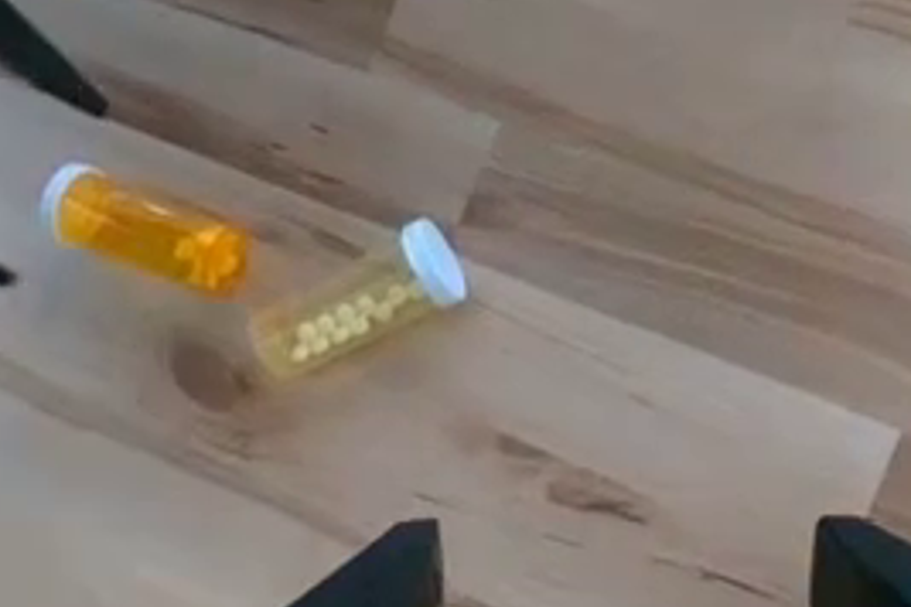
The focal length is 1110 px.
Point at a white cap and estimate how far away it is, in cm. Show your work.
Location: (424, 247)
Endpoints: (409, 222), (456, 301)
Apparent size = sqrt((456 - 409)^2 + (301 - 222)^2) = 92 px
Physical size ≈ 2.7 cm
Depth = focal length * physical size / apparent size = 1110 * 2.7 / 92 = 32.6 cm
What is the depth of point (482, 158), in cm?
34.1
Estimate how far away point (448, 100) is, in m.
0.346
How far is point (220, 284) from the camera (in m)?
0.352
